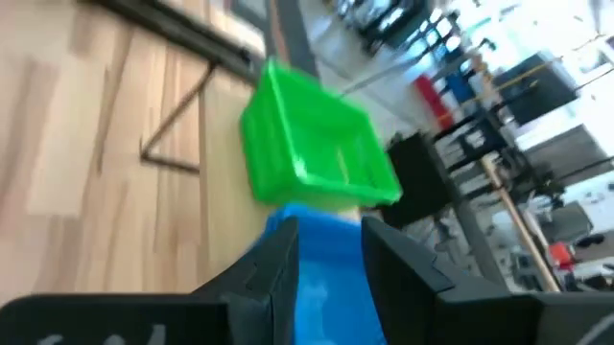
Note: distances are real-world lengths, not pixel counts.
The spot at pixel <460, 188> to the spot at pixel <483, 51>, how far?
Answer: 193.0 cm
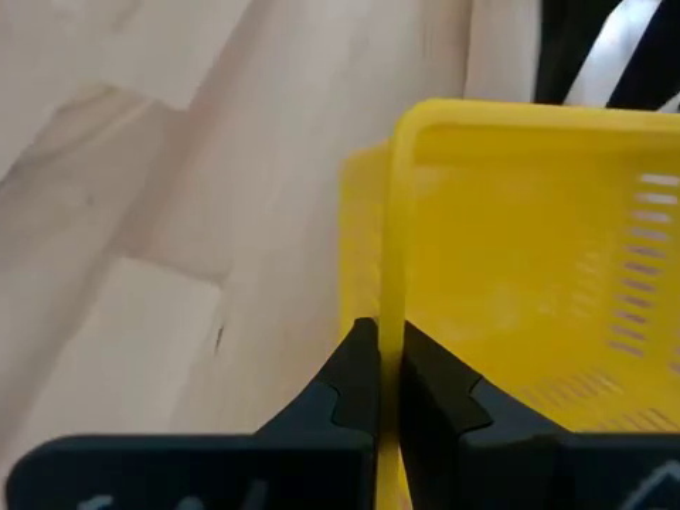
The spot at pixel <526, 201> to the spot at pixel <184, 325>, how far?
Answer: 13.5 cm
